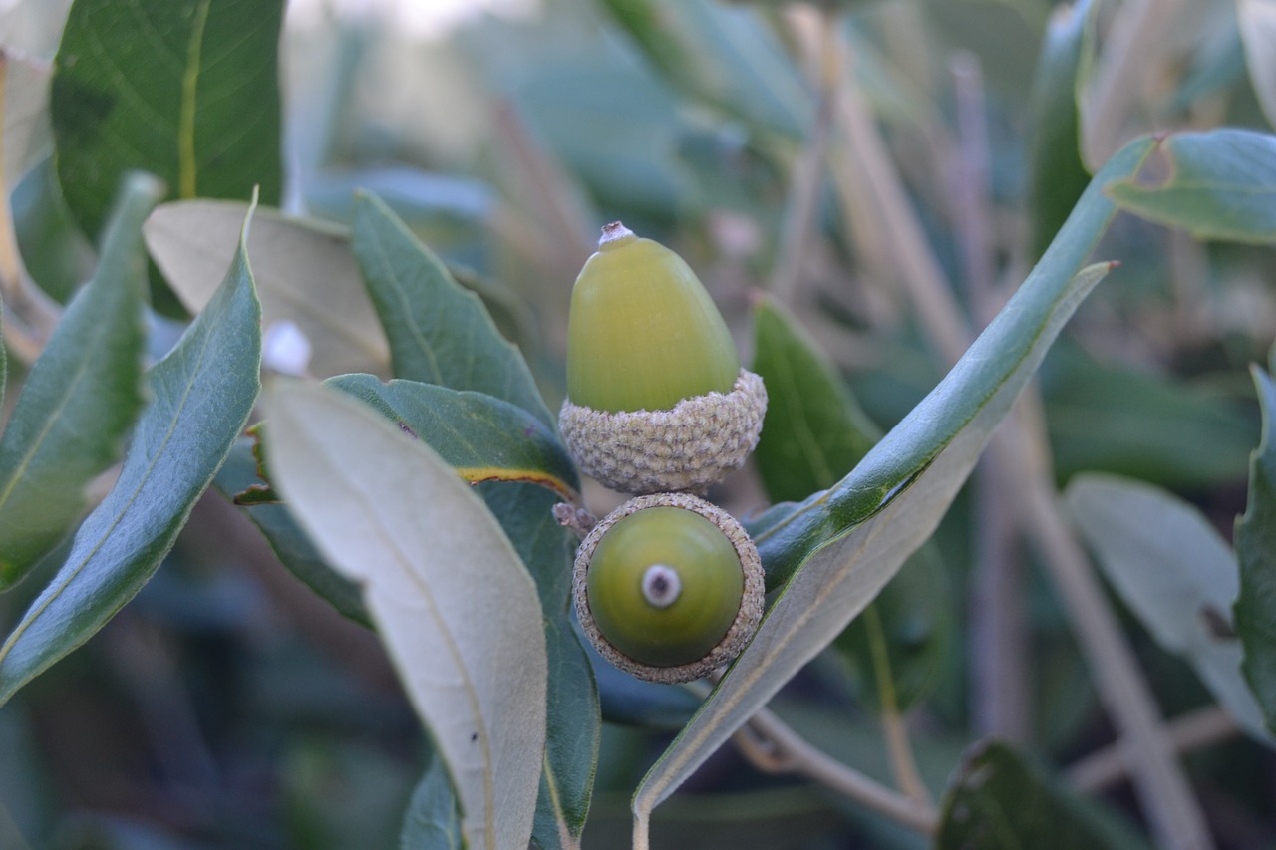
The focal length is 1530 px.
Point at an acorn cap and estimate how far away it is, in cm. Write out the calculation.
Location: (669, 440)
Edge pixels: (572, 455), (761, 425)
Apparent size = sqrt((761 - 572)**2 + (455 - 425)**2) = 191 px
Real size ~ 1.5 cm
Depth = focal length * real size / apparent size = 1530 * 1.5 / 191 = 12.0 cm
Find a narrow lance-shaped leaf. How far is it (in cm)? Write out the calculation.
Location: (893, 491)
Edge pixels: (638, 844), (1148, 144)
Apparent size = sqrt((1148 - 638)**2 + (844 - 144)**2) = 866 px
Real size ~ 6.6 cm
Depth = focal length * real size / apparent size = 1530 * 6.6 / 866 = 11.7 cm
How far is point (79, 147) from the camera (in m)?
0.15
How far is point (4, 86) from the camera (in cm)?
15.0
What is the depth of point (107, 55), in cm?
14.1
